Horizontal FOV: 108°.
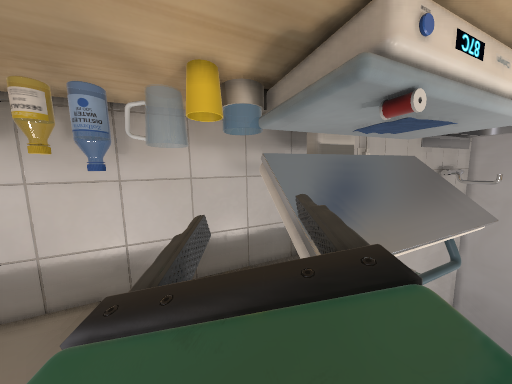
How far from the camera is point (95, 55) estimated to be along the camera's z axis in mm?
313

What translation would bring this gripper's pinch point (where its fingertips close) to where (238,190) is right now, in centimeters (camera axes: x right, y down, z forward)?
(-6.2, -2.9, 51.6)

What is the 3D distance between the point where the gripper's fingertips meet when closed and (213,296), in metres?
0.122

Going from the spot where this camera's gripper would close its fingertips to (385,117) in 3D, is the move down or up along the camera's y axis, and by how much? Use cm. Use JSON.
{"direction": "up", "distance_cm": 13.1}

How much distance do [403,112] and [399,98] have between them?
0.019 meters

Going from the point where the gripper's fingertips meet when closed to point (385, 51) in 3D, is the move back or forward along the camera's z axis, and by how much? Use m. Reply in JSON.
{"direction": "forward", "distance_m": 0.024}

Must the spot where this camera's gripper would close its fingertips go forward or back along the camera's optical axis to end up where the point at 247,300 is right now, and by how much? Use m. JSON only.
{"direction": "back", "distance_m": 0.126}

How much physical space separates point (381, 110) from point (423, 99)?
44 mm

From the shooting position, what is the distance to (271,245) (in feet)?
2.566

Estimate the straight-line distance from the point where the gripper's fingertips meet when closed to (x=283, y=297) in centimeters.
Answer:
12.9

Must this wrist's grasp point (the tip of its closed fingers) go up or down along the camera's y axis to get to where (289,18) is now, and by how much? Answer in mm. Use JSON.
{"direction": "up", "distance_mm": 251}

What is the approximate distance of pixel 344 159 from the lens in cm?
51.0

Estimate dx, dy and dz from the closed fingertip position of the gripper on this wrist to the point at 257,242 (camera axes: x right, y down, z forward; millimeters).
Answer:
(10, 181, 570)

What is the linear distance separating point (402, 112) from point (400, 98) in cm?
1.8

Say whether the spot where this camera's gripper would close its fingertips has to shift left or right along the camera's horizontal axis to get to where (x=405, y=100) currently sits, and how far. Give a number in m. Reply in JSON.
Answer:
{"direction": "right", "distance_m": 0.194}

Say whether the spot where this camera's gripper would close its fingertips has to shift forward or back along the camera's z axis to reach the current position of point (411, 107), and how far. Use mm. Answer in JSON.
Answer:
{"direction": "forward", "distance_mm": 50}

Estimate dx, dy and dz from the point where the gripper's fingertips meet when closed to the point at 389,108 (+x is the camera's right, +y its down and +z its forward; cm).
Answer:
(18.7, -13.8, 7.1)

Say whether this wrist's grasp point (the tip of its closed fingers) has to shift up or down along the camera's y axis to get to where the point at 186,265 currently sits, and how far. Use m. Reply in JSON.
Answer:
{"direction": "down", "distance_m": 0.026}

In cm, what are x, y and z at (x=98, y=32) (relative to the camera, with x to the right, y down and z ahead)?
(-22.1, -22.4, 26.2)

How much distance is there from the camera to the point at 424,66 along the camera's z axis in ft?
0.781
